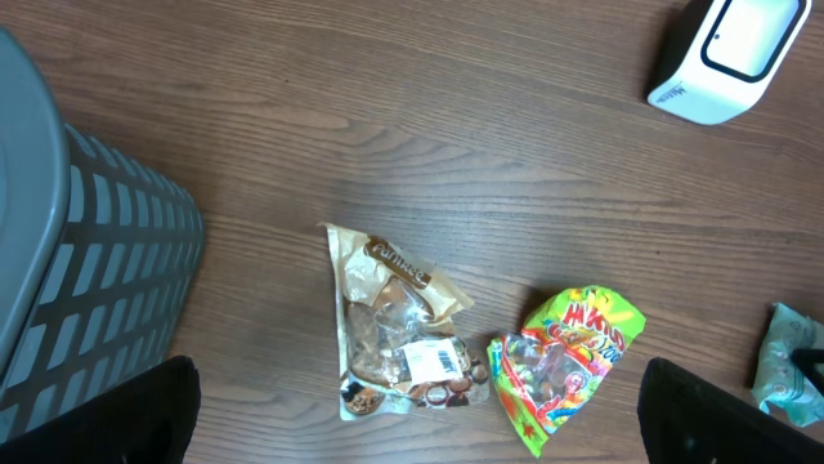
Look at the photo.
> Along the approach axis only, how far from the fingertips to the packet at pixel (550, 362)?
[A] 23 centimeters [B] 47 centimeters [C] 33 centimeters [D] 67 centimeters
A
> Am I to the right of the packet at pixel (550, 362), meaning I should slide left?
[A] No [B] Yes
A
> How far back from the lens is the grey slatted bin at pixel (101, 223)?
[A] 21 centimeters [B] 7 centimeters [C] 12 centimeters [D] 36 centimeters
A
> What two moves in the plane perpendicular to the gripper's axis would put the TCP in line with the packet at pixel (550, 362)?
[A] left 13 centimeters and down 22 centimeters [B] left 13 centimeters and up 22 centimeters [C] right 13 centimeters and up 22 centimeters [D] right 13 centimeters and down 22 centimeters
D
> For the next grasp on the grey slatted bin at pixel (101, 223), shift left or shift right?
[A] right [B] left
B
